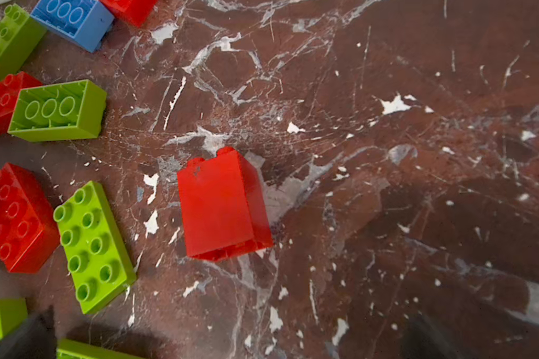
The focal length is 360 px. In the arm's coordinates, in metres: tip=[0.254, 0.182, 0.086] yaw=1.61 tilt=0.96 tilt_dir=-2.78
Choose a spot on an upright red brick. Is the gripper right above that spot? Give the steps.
Upright red brick: pixel (221, 208)
Spot straight below the gripper: (290, 316)
Error right in the image: about -0.019 m
Error up in the image: about 0.041 m
Image right, in the arm's axes = (cos(yaw), sin(yaw)) = (cos(1.61), sin(1.61)) = (-0.039, 0.999)
Image up, in the arm's axes = (-sin(yaw), cos(yaw)) = (-0.999, -0.039)
Move = error right * image right + error up * image up = -0.019 * (-0.039, 0.999) + 0.041 * (-0.999, -0.039) = (-0.040, -0.021) m
Goal = tip + move = (0.254, 0.182) + (-0.040, -0.021) = (0.214, 0.161) m
Distance to move = sqrt((-0.040)^2 + (-0.021)^2) = 0.045 m
Lined up (within 0.02 m)? 0.045 >= 0.02, so no
